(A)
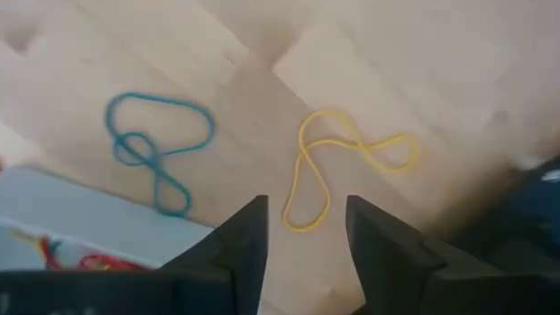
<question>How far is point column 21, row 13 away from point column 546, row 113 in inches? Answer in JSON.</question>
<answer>{"result_in": 12.7}</answer>
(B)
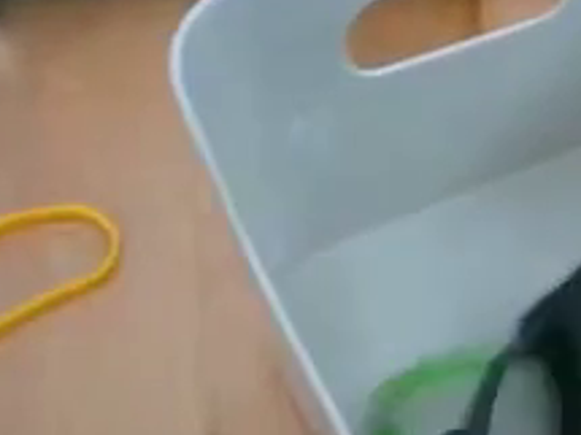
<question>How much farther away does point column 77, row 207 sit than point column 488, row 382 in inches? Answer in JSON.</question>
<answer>{"result_in": 1.6}</answer>
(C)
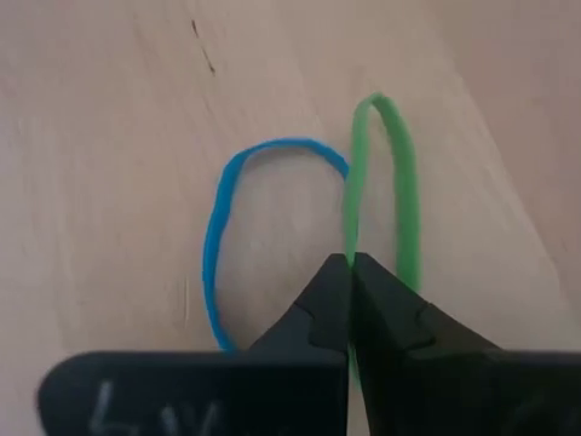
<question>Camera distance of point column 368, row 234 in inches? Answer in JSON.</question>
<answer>{"result_in": 4.5}</answer>
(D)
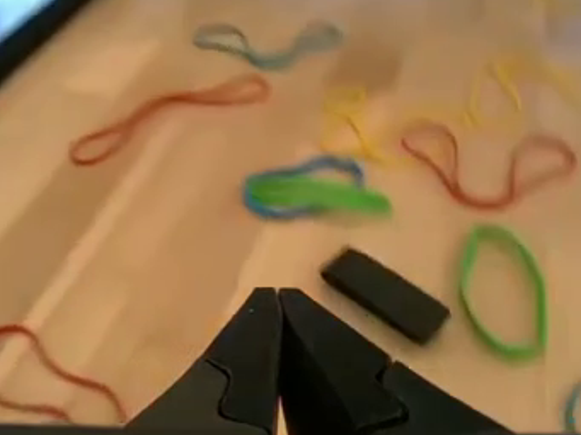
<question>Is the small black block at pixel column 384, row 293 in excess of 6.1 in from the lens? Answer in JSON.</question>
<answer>{"result": true}</answer>
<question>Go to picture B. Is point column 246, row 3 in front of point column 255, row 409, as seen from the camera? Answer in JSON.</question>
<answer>{"result": true}</answer>
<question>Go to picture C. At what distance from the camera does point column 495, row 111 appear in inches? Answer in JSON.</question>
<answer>{"result_in": 4.7}</answer>
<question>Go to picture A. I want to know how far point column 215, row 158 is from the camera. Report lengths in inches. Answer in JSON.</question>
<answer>{"result_in": 7.7}</answer>
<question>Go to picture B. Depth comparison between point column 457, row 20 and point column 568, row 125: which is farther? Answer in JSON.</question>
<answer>{"result": "point column 457, row 20"}</answer>
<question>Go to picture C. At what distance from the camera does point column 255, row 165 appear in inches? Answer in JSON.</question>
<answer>{"result_in": 4.8}</answer>
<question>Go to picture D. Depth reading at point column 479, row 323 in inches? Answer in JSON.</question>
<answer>{"result_in": 10.3}</answer>
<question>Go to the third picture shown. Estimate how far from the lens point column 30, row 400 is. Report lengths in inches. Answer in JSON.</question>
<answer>{"result_in": 4.5}</answer>
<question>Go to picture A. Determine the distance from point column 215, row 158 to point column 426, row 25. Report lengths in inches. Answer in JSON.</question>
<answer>{"result_in": 5.9}</answer>
